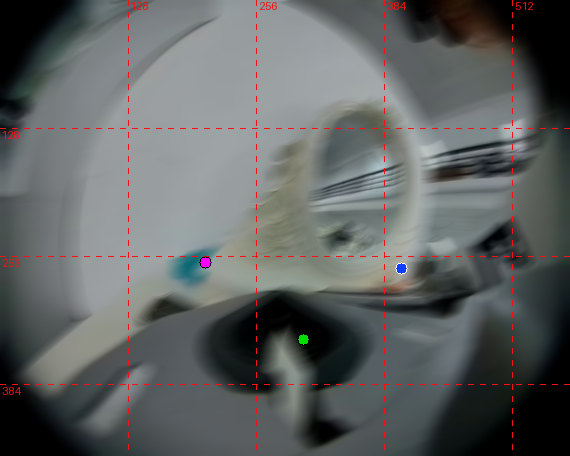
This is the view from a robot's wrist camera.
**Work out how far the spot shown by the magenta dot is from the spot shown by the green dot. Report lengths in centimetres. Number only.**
19.7

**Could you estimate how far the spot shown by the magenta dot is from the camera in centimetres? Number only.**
21.0

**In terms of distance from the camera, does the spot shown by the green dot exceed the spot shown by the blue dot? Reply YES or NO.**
NO

